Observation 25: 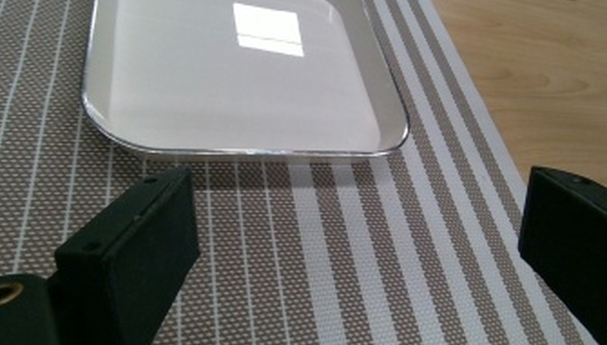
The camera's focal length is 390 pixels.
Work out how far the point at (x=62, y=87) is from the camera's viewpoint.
Approx. 17.5 cm.
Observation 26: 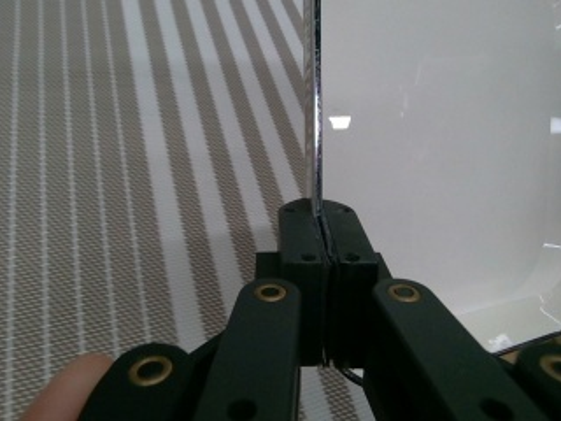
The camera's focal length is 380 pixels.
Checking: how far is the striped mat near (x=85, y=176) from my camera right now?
Approx. 19.2 cm.
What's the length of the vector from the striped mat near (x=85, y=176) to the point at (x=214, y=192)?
Approx. 6.6 cm.
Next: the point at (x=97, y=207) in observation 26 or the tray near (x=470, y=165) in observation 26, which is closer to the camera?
The tray near (x=470, y=165) in observation 26.
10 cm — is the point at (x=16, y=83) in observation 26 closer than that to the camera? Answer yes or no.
No.
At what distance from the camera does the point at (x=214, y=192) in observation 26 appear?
Approx. 20.6 cm.
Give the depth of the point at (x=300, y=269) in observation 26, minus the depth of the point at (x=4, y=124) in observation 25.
-8.1 cm.
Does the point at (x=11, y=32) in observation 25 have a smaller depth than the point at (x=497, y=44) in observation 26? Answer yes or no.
No.
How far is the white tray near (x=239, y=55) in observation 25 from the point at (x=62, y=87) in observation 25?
Approx. 8.6 cm.
